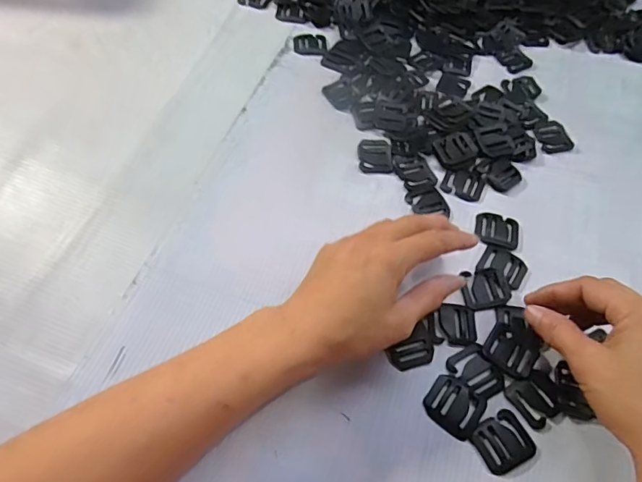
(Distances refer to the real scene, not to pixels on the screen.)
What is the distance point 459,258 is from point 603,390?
0.459 feet

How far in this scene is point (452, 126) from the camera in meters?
0.440

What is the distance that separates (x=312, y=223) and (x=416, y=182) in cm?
9.8

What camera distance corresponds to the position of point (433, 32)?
0.524m

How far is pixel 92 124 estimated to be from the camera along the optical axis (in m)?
0.442

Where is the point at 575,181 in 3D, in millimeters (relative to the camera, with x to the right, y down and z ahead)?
(229, -54, 425)

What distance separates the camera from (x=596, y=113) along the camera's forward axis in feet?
1.542

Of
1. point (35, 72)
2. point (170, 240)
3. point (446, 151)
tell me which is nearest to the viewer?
point (170, 240)

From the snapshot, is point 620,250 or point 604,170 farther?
point 604,170

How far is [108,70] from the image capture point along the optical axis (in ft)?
1.555

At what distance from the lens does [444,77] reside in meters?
0.489

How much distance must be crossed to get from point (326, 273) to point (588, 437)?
0.199m

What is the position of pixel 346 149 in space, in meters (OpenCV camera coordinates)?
(0.023, -0.083, 0.430)

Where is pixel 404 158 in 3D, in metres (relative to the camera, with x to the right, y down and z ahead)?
(0.075, -0.074, 0.425)

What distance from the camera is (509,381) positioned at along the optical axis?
320 mm

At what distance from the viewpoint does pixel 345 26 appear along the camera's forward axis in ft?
1.706

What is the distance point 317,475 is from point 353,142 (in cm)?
27.7

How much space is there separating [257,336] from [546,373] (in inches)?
7.95

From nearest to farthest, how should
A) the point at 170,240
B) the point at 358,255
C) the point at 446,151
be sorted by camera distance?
the point at 358,255 → the point at 170,240 → the point at 446,151

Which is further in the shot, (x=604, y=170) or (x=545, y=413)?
(x=604, y=170)

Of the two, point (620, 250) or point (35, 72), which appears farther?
point (35, 72)

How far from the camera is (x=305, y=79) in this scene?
47.9 centimetres

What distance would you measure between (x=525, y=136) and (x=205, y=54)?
1.084 feet
